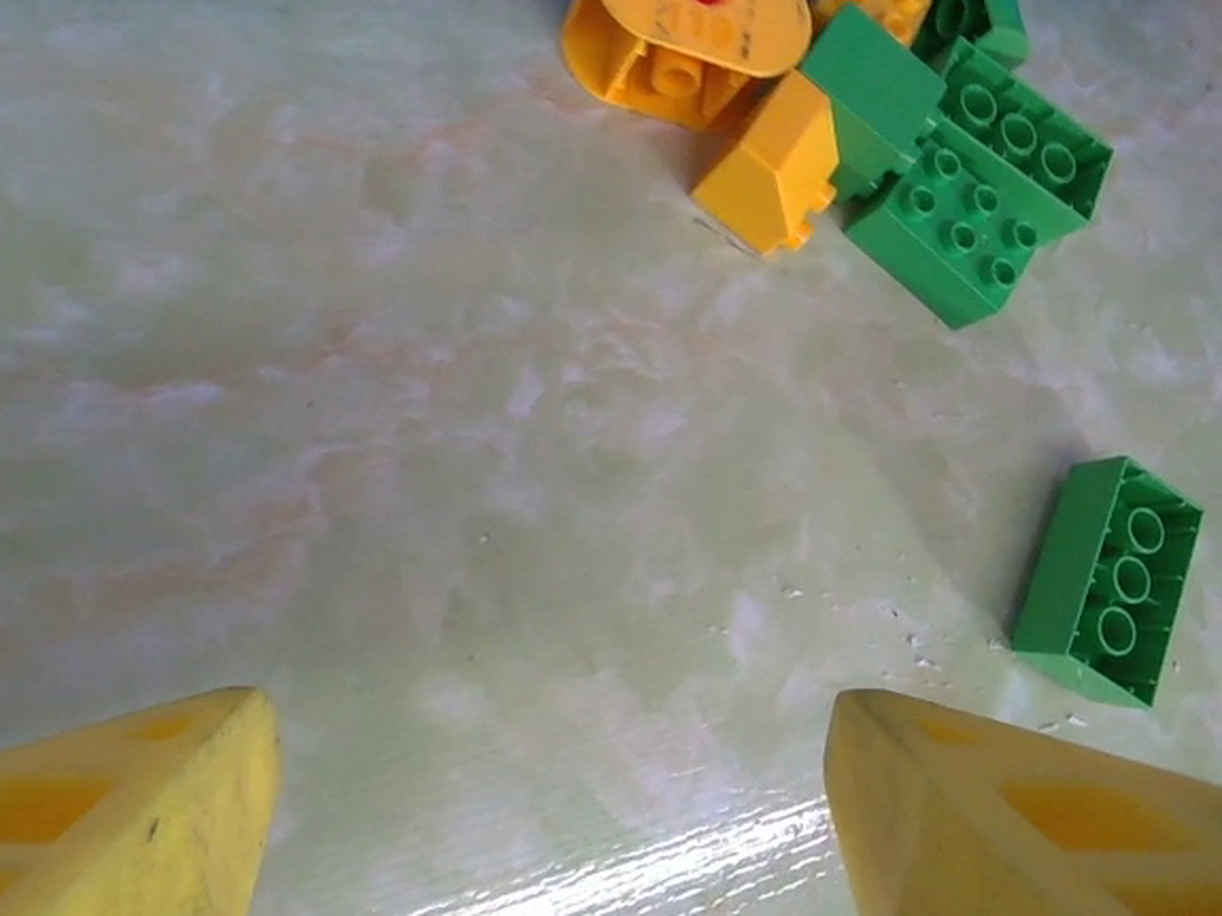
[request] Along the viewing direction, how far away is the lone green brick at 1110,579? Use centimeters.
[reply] 23.2 cm.
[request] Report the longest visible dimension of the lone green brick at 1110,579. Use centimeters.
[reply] 6.0 cm.
